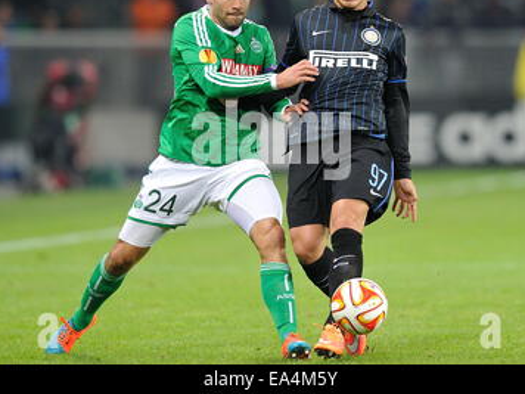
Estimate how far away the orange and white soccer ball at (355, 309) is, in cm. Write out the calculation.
Edge pixels: (330, 306), (388, 306)
Physical size ≈ 30.4 cm
Size in pixels = 388 − 330 = 58 px
Focal length ≈ 1510 px
Depth = focal length × physical size ÷ size in pixels = 1510 × 30.4 ÷ 58 = 791.4 cm
